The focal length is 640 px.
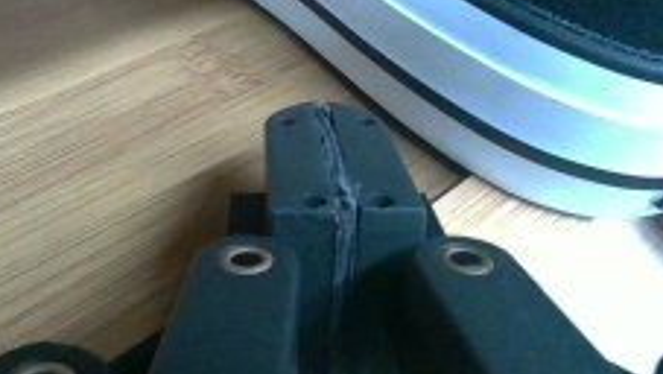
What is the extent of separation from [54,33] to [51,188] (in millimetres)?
40

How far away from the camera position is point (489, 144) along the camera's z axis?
0.115 metres

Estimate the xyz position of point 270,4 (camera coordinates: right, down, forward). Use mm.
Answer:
(-13, -40, 135)

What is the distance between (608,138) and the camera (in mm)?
106

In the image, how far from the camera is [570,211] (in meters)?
0.121

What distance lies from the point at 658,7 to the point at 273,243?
0.220 feet

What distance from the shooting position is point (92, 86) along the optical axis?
0.121 meters

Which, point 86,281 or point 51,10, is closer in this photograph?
point 86,281

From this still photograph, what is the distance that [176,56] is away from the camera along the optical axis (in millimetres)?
131

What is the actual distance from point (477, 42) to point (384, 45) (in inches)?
0.73

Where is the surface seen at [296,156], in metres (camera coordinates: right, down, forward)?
(-0.005, -0.004, 0.089)

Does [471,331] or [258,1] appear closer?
[471,331]

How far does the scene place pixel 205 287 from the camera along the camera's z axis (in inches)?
2.66

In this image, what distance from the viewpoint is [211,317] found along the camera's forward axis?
6.3cm

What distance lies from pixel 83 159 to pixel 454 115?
0.220 ft

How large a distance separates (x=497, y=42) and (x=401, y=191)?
0.036m

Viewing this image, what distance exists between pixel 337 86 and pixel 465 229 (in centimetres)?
4.2

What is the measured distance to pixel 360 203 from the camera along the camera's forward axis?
8.0cm

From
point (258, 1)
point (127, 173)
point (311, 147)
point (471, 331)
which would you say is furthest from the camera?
point (258, 1)

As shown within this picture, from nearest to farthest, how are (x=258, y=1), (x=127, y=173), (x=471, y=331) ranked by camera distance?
(x=471, y=331) < (x=127, y=173) < (x=258, y=1)

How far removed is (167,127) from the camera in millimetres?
119

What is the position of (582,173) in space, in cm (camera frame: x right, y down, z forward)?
(4.2, -0.2, 11.2)
